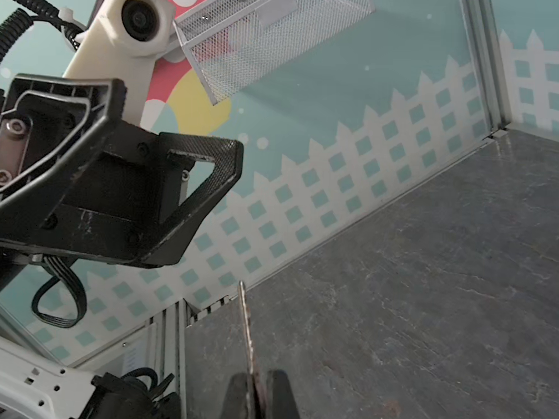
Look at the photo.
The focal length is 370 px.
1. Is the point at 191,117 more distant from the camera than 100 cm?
no
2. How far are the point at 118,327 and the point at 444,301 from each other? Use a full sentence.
A string stretched from the point at 118,327 to the point at 444,301 would measure 60.8 cm.
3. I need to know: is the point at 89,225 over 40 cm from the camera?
no
